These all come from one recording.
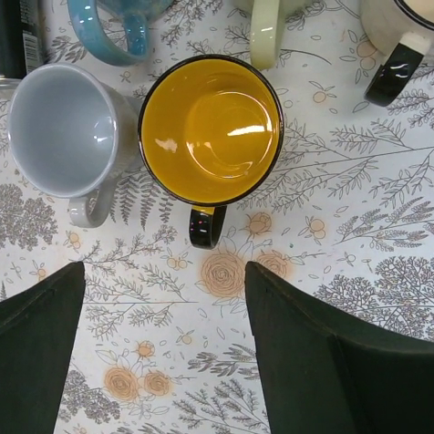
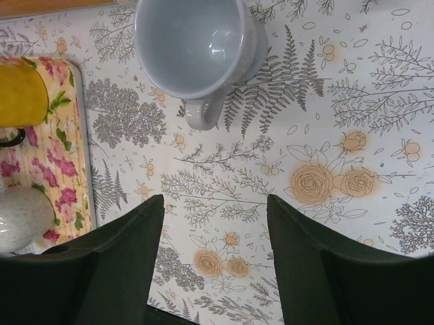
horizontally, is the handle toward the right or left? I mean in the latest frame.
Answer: left
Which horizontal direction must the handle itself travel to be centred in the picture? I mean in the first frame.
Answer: left
